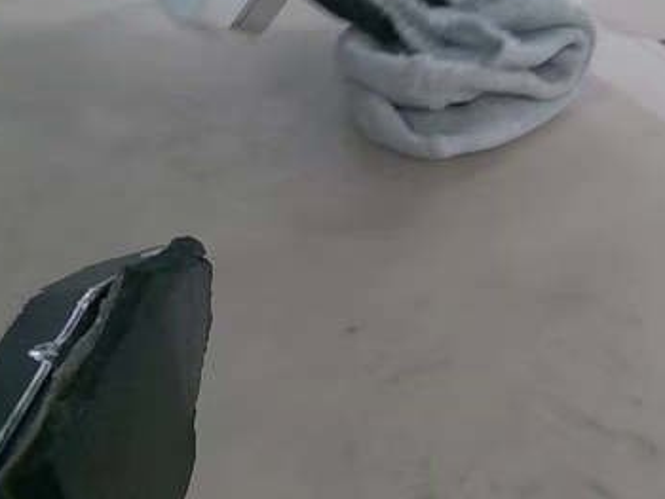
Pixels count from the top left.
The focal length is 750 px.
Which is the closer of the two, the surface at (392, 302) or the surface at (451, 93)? The surface at (392, 302).
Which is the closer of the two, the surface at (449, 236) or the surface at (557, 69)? The surface at (449, 236).
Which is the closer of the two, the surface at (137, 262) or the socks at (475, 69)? The surface at (137, 262).
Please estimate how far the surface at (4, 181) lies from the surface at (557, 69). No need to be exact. Approximately 19 centimeters.
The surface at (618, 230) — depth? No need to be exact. Approximately 23 centimeters.
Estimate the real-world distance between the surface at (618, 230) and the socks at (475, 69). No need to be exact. Approximately 7 centimeters.
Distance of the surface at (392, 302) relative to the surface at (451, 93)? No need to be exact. Approximately 8 centimeters.
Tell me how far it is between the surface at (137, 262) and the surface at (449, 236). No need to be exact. Approximately 15 centimeters.
